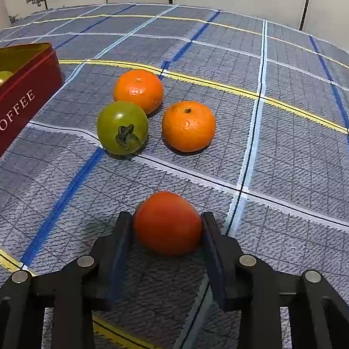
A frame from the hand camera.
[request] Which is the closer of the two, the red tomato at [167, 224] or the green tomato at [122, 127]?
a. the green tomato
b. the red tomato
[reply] b
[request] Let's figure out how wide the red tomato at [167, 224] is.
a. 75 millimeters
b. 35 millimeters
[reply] b
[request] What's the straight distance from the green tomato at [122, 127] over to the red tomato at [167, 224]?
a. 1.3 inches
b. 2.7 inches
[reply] b
